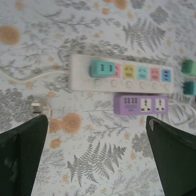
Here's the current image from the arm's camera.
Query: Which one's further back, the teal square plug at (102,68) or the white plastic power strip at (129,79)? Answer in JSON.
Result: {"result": "white plastic power strip"}
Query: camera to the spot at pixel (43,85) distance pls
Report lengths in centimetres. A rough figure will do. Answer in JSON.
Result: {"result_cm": 34}
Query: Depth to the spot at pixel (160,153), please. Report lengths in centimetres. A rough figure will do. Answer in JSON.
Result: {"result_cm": 11}
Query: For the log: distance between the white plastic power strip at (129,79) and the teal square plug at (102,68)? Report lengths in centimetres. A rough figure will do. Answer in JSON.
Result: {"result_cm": 11}
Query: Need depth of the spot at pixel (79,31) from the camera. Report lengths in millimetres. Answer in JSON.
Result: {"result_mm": 374}
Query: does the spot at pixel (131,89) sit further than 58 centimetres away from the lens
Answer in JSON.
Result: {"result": false}
